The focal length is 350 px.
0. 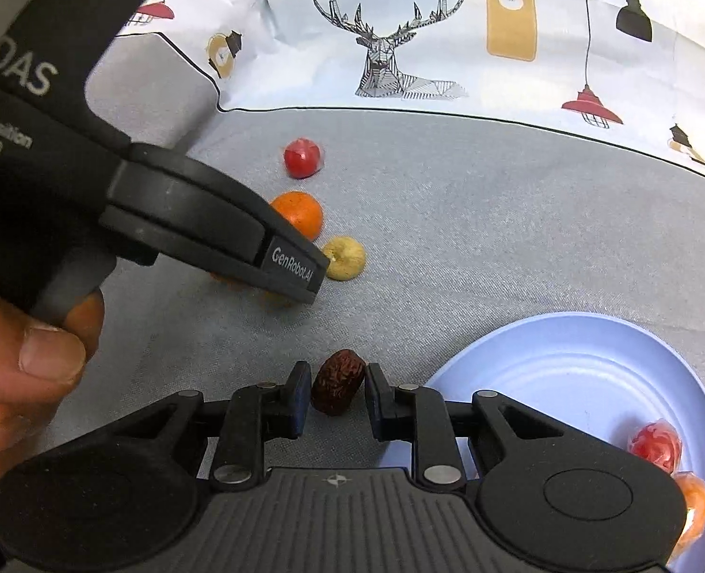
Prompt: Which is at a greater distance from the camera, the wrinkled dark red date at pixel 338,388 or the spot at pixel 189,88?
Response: The spot at pixel 189,88 is the more distant one.

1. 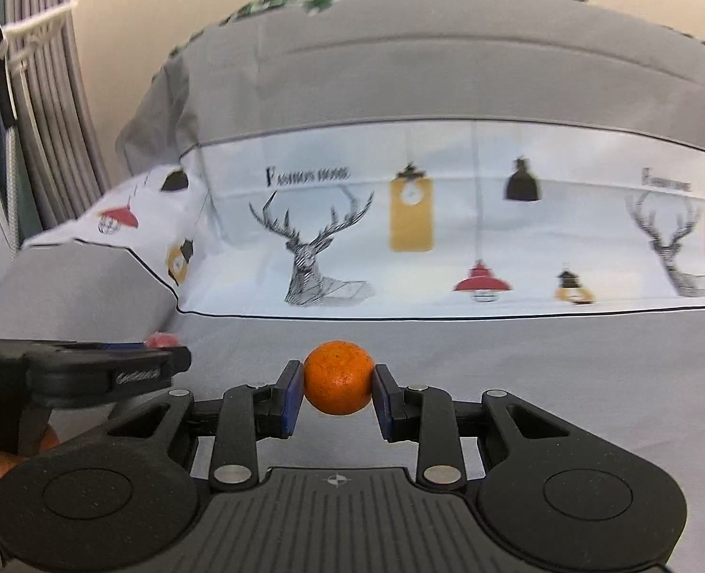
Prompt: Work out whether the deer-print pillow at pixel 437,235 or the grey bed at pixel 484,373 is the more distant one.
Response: I'd go with the deer-print pillow.

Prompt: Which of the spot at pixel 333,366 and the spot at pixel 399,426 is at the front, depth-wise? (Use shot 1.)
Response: Pretty sure it's the spot at pixel 399,426.

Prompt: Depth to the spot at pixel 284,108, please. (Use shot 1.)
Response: Maybe 487 mm.

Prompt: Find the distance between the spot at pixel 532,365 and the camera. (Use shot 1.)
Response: It's roughly 355 mm from the lens.

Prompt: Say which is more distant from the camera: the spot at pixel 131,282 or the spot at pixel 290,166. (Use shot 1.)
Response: The spot at pixel 290,166 lies farther out.

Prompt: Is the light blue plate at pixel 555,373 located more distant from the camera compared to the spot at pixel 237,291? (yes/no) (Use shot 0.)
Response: No

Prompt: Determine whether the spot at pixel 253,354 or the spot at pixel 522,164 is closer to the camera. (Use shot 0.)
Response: The spot at pixel 253,354 sits closer.

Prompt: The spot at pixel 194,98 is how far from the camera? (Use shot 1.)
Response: That's 490 mm.

